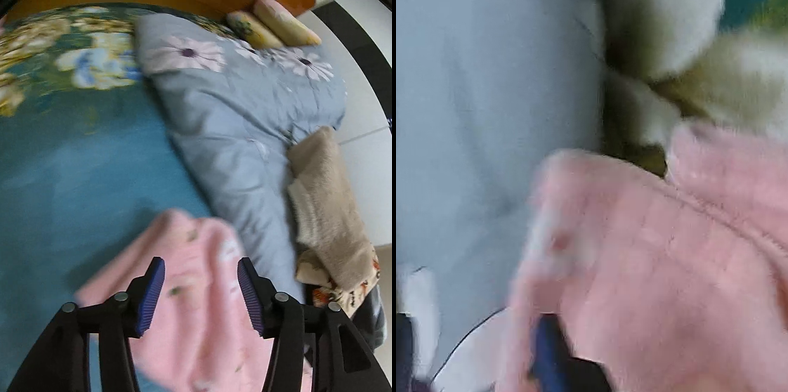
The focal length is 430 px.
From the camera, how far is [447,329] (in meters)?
0.208

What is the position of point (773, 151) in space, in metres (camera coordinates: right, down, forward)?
(0.061, -0.014, 0.134)

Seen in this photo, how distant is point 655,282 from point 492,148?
0.091 metres

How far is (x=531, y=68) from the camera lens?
17.5 centimetres

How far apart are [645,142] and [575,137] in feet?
0.114

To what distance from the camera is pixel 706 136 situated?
0.482 feet

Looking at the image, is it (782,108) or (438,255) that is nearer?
(782,108)

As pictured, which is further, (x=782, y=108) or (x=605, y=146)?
(x=605, y=146)

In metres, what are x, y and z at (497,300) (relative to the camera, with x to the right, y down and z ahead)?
(-0.044, 0.049, 0.196)

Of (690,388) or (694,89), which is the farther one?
(694,89)

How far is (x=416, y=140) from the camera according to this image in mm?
215

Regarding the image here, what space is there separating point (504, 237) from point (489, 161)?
0.116 ft

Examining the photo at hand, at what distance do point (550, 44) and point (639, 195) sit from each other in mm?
76

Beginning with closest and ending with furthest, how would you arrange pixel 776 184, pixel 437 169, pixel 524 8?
pixel 776 184, pixel 524 8, pixel 437 169

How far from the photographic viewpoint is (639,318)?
0.492 ft

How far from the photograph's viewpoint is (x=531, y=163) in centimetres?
18.4

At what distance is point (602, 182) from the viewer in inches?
5.84

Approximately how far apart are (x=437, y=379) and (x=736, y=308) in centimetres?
17.3

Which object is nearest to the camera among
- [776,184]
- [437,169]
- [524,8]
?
[776,184]

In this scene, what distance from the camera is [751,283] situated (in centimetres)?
13.1

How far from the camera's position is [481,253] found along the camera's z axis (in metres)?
0.195

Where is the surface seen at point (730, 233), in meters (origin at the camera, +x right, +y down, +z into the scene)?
(0.047, 0.012, 0.139)

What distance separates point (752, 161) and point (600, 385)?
89 millimetres
